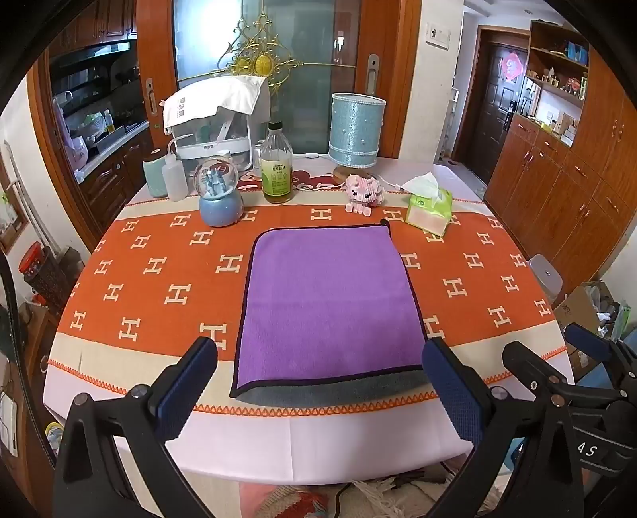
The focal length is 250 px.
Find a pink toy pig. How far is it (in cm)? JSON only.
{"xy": [364, 193], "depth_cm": 51.9}
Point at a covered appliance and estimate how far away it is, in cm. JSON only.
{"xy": [216, 119], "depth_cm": 56.9}
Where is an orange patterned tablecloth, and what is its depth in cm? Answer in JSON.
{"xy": [159, 286], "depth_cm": 39.6}
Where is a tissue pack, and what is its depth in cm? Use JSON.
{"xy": [429, 207], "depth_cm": 48.9}
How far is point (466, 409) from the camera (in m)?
0.066
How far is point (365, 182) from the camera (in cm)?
51.2
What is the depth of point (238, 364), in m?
0.315
